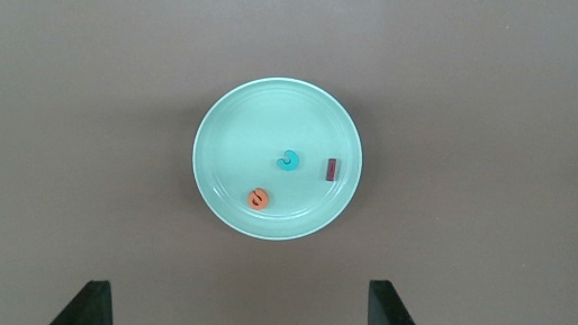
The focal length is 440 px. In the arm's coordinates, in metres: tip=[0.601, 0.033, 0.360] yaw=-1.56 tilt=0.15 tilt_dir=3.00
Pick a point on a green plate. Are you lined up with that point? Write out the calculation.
Green plate: pixel (263, 119)
Going straight down, the gripper lands at: (266, 106)
Offset right in the picture ≈ -0.004 m
Offset up in the picture ≈ -0.017 m
Picture right, in the arm's axes = (cos(yaw), sin(yaw)) = (cos(-1.56), sin(-1.56)) = (0.011, -1.000)
Picture up, in the arm's axes = (-sin(yaw), cos(yaw)) = (1.000, 0.011)
Move = offset right · picture right + offset up · picture up = -0.004 · (0.011, -1.000) + (-0.017) · (1.000, 0.011) = (-0.017, 0.004) m
Target = tip + move = (0.601, 0.033) + (-0.017, 0.004) = (0.584, 0.037) m
Length of the move = √((-0.017)² + 0.004²) = 0.017 m
Lined up (within 0.02 m)? 0.017 < 0.02, so yes
